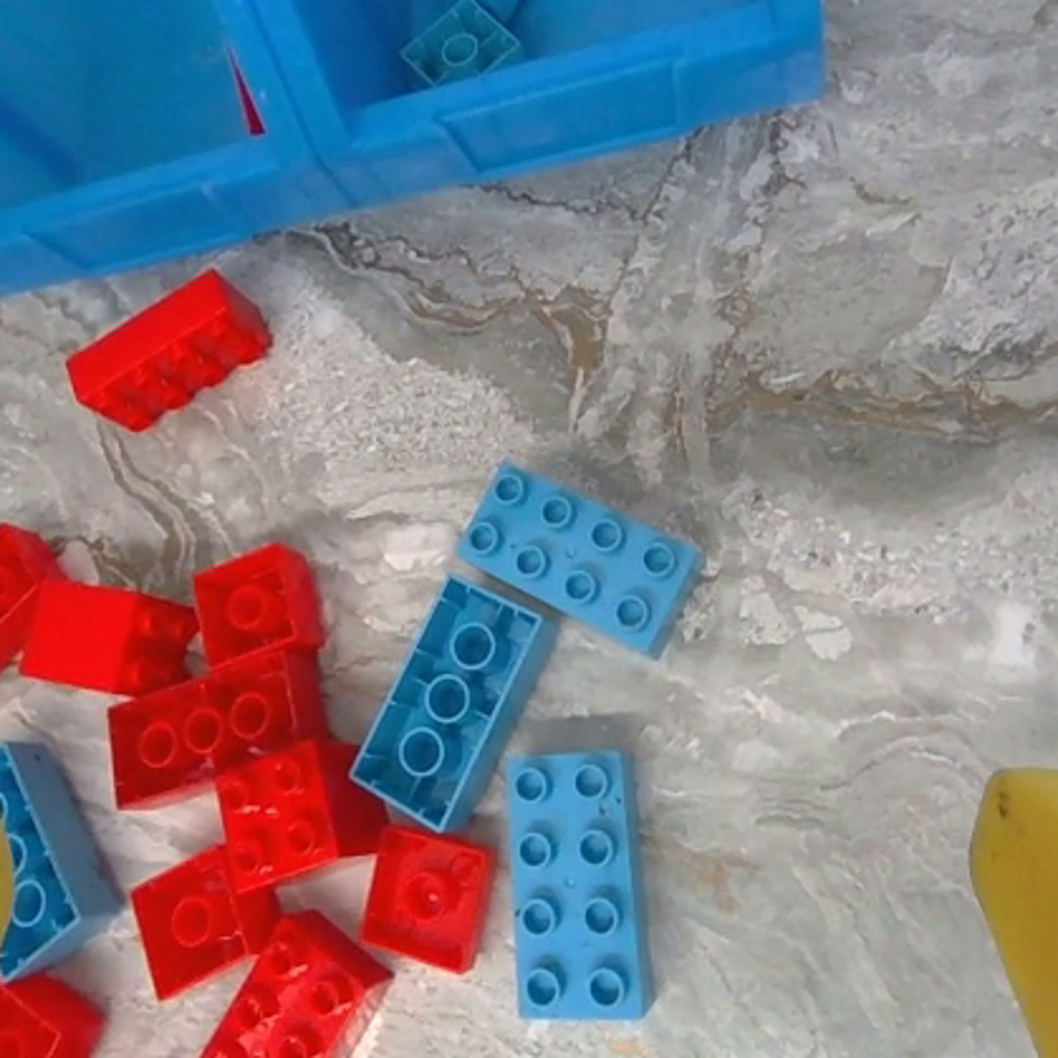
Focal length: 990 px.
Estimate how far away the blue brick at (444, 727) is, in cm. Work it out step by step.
Real span ≈ 6.5 cm
Edges: (402, 811), (508, 601)
Span in pixels = √((508 − 402)² + (811 − 601)²) = 235 px
Depth = focal length × real span / span in pixels = 990 × 6.5 / 235 = 27.4 cm
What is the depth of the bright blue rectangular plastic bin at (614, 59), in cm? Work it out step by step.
Real span ≈ 16.5 cm
Edges: (231, 26), (819, 26)
Span in pixels = 819 − 231 = 588 px
Depth = focal length × real span / span in pixels = 990 × 16.5 / 588 = 27.8 cm
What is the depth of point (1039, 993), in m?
0.09
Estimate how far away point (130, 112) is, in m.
0.42
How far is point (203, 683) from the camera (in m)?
0.30
